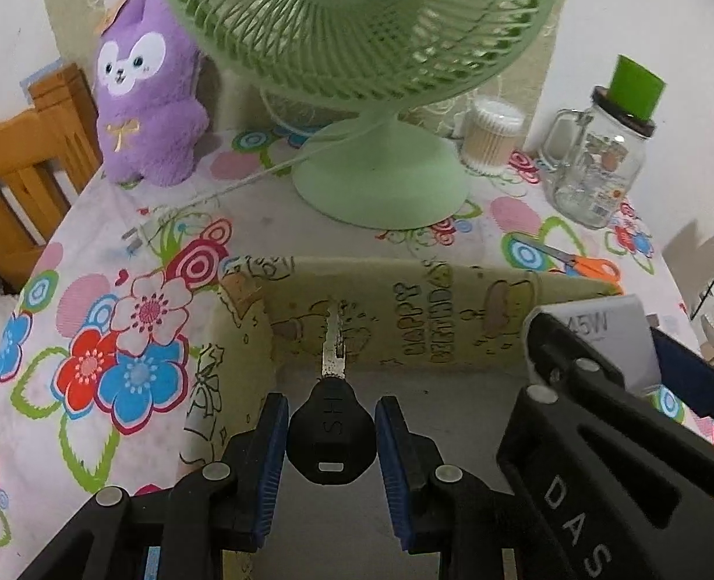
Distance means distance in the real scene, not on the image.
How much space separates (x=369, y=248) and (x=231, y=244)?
114mm

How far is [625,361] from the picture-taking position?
4.49 inches

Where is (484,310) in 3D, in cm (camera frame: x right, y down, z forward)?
(6.2, 0.9, 16.7)

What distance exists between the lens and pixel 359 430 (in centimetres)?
11.7

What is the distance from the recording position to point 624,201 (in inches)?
15.04

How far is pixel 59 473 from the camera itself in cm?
15.7

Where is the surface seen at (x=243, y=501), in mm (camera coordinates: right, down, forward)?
(-25, 48, 68)

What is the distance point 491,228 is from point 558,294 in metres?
0.17

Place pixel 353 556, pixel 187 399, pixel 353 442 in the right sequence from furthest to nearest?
pixel 187 399 → pixel 353 556 → pixel 353 442

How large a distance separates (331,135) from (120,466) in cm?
34.1

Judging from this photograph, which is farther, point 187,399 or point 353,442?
point 187,399

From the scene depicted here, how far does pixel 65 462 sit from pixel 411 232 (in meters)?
0.33

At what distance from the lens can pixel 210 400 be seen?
0.369ft

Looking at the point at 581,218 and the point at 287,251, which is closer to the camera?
the point at 287,251

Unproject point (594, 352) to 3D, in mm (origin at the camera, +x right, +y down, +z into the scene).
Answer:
(72, 17, 89)

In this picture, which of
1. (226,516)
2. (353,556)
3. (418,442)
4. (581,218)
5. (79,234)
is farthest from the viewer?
(581,218)

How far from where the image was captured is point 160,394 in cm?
20.4

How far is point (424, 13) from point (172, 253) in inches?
10.23

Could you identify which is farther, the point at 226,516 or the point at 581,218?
the point at 581,218

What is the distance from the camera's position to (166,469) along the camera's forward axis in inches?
6.92

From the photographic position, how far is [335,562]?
0.490 ft

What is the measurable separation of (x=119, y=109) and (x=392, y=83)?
268 mm

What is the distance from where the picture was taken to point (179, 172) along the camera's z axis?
32.6cm
